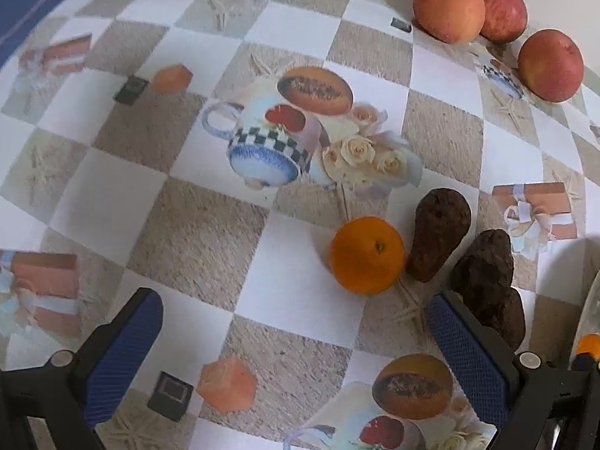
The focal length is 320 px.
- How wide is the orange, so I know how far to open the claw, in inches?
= 1.5
